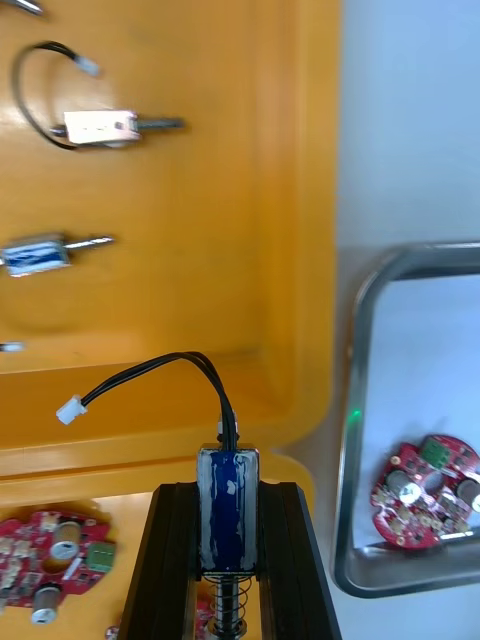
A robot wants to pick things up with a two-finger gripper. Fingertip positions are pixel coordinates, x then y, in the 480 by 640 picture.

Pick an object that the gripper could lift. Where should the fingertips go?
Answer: [[94, 90], [104, 170]]

